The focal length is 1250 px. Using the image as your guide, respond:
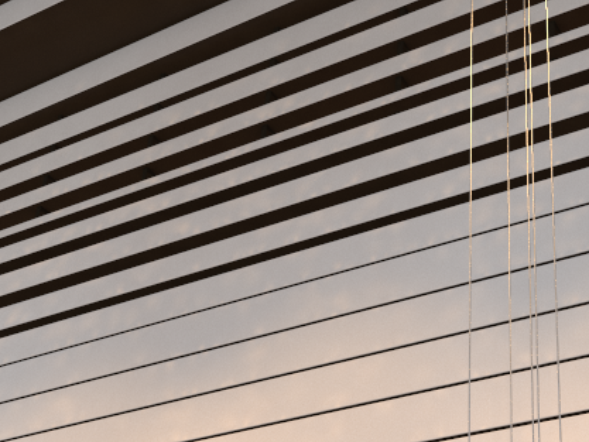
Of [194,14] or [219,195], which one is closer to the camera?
[219,195]

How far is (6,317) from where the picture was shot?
5.11m

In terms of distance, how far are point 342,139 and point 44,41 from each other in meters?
1.84

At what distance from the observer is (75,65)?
19.5 feet

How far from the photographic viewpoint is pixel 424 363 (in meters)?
3.86

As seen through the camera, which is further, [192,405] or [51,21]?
[51,21]

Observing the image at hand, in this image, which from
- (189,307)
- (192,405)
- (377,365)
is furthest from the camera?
(189,307)

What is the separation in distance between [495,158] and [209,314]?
1139 mm

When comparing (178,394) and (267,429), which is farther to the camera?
(178,394)

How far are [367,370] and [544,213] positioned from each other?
735 millimetres

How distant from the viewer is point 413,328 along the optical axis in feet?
13.0

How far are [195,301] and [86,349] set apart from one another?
0.50m

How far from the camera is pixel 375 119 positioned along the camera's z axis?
4749 mm

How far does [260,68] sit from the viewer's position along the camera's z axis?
17.6 feet

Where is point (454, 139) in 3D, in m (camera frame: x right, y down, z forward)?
(0.54, -0.27, 4.35)

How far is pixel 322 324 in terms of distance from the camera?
13.7 ft

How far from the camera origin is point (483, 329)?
3817 mm

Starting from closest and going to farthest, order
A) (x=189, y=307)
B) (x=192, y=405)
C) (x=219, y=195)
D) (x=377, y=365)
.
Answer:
(x=377, y=365) < (x=192, y=405) < (x=189, y=307) < (x=219, y=195)

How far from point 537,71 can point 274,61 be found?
133 cm

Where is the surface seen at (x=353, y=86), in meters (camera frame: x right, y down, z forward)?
(0.22, -0.50, 4.88)

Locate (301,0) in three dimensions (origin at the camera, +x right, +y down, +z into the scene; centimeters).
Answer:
(3, -88, 529)

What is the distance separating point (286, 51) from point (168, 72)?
0.66 metres

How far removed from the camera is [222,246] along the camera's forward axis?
4.66 m
